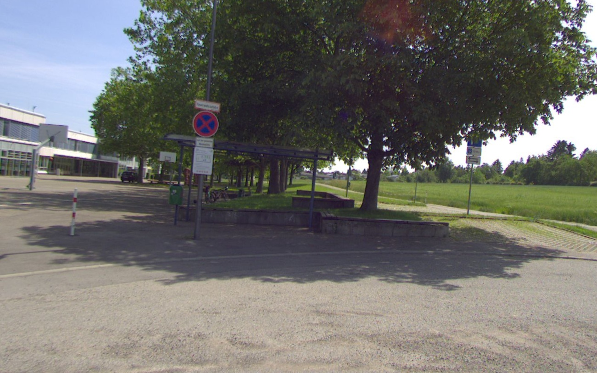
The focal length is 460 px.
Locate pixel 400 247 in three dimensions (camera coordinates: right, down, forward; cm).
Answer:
(241, 140, 1076)

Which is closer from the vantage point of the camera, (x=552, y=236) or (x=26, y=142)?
(x=552, y=236)

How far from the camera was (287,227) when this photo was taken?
47.3 feet

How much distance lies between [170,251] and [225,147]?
182 inches

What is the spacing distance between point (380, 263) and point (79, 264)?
17.8 ft

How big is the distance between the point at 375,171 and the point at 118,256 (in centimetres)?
944

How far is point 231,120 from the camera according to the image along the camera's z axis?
1293 centimetres

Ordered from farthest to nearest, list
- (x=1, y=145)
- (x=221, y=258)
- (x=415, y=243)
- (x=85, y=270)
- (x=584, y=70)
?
(x=1, y=145) → (x=584, y=70) → (x=415, y=243) → (x=221, y=258) → (x=85, y=270)

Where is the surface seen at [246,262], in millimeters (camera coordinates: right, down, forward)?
(-975, 1372, 8568)

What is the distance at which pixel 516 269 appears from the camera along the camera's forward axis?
27.9 feet

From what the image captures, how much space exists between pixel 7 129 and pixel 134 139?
53.5 ft

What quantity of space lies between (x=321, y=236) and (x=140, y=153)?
167ft

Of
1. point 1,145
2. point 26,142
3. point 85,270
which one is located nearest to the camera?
point 85,270

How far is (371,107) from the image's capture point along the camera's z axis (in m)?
11.8

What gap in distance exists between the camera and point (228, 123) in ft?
42.9

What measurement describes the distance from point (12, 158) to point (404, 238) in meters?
49.7

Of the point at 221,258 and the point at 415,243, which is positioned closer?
the point at 221,258

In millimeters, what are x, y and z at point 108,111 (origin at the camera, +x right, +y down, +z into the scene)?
(-21729, -8253, 52485)

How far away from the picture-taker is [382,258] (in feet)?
31.1

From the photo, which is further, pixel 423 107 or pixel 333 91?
pixel 333 91

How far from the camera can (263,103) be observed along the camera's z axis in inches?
530

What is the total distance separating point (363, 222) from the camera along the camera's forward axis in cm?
1289

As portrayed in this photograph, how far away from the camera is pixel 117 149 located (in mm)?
57689
